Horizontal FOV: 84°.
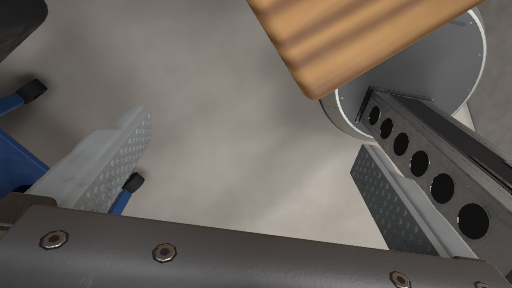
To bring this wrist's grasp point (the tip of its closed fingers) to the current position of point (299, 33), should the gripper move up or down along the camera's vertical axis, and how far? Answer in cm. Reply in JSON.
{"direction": "up", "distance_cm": 11.1}

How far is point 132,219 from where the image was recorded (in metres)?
0.06

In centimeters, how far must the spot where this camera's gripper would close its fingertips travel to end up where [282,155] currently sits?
121.8

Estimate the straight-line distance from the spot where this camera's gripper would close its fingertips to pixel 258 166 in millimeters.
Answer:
1244

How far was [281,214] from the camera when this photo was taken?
5.081 feet

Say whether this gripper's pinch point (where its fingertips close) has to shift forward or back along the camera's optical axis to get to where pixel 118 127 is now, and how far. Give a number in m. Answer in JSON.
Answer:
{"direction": "back", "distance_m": 0.034}

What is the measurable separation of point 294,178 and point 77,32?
1.11 m

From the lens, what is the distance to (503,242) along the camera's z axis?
1.444ft

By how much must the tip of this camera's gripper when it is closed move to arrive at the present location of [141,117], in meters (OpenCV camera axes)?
(-0.053, -0.011, -0.022)

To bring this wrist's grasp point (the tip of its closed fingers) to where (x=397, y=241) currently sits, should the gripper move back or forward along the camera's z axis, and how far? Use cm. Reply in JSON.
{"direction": "back", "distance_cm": 4.2}

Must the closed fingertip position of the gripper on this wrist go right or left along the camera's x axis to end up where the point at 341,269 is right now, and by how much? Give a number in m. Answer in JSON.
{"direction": "right", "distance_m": 0.018}

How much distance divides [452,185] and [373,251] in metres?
0.60

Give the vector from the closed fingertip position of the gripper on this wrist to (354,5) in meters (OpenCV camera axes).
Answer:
(0.095, -0.134, 0.126)

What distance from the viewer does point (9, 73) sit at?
1.15 meters

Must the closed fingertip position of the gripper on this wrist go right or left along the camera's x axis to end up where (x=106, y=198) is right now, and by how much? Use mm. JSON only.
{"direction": "left", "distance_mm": 54}

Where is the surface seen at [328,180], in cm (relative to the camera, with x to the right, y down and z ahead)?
(36.6, 18.4, 144.1)

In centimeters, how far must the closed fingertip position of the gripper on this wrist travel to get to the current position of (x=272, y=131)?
115.0

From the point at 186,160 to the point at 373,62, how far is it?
1167 millimetres

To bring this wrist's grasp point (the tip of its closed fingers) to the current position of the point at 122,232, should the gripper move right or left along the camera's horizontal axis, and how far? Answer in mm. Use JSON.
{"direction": "left", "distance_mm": 28}

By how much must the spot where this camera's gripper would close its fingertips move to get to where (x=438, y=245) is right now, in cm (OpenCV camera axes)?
(5.9, 3.5, -5.8)
